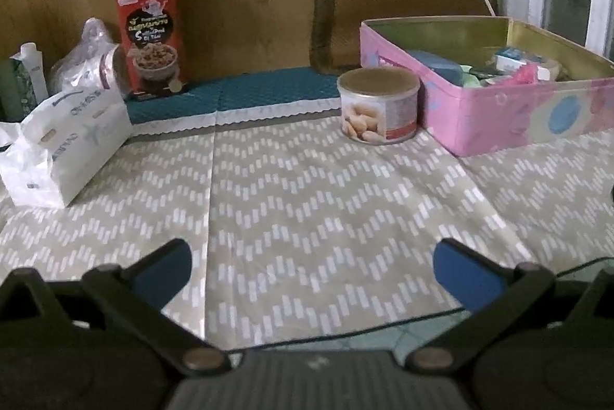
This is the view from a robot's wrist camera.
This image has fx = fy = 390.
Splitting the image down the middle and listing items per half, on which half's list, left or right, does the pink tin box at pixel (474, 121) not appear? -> left
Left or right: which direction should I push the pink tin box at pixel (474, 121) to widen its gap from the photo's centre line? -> right
